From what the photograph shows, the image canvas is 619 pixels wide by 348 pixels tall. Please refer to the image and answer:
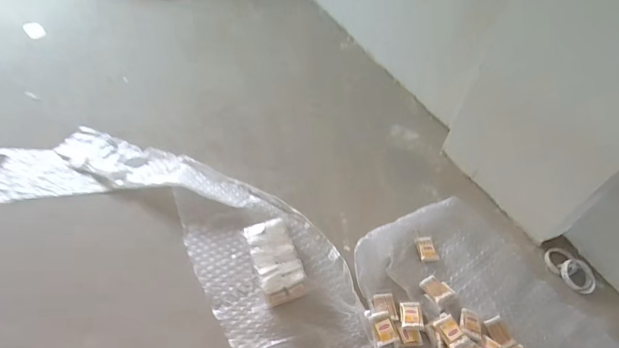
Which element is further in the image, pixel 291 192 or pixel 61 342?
pixel 291 192

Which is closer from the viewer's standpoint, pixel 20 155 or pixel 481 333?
pixel 481 333

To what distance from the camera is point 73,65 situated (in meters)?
1.590

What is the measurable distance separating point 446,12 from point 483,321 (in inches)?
37.70

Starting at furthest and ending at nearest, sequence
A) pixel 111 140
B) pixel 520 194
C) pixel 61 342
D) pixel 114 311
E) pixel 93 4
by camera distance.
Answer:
1. pixel 93 4
2. pixel 111 140
3. pixel 520 194
4. pixel 114 311
5. pixel 61 342

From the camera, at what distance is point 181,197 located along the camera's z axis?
1.114 metres

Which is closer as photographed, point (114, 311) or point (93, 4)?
point (114, 311)

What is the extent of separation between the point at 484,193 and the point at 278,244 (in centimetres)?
73.1

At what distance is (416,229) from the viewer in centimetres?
108.7

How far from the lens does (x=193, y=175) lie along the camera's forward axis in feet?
3.799

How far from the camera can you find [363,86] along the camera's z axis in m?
1.563

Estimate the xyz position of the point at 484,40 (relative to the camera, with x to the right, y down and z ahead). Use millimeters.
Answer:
(532, -406, 1088)

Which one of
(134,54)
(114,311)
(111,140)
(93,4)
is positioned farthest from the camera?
(93,4)

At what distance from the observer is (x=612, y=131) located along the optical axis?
2.849 ft

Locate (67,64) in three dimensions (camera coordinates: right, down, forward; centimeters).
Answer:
(-107.8, -48.8, 159.7)

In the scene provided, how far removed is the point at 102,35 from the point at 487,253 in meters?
1.878

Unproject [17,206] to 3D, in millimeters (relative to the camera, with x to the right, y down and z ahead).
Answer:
(-824, 91, 1015)

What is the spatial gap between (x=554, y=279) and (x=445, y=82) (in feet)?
2.369

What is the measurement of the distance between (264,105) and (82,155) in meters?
0.650

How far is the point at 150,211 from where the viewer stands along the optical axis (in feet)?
3.579

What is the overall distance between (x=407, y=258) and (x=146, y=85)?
1249 millimetres

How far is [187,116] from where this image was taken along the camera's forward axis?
139.0cm

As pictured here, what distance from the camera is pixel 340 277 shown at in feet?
3.298
